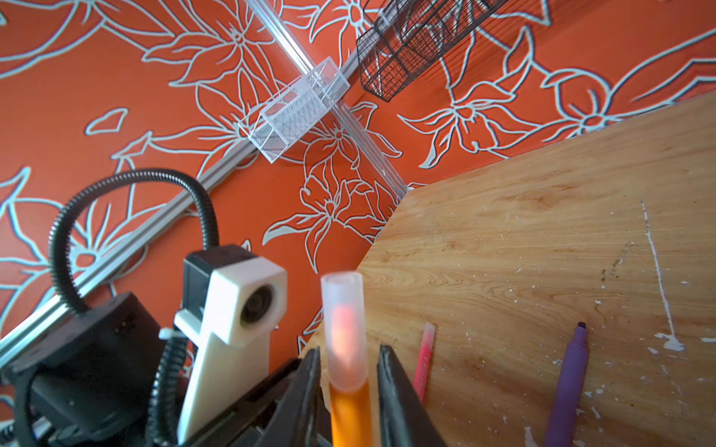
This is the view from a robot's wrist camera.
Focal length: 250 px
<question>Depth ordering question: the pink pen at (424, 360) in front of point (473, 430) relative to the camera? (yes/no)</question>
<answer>no</answer>
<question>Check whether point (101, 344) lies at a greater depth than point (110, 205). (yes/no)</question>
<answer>no</answer>
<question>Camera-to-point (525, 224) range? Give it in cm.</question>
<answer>roughly 40.4 cm</answer>
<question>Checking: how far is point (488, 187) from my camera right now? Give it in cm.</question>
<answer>roughly 54.5 cm</answer>
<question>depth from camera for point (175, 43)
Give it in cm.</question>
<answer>roughly 59.4 cm</answer>
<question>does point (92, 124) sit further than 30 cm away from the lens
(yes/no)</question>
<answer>yes</answer>
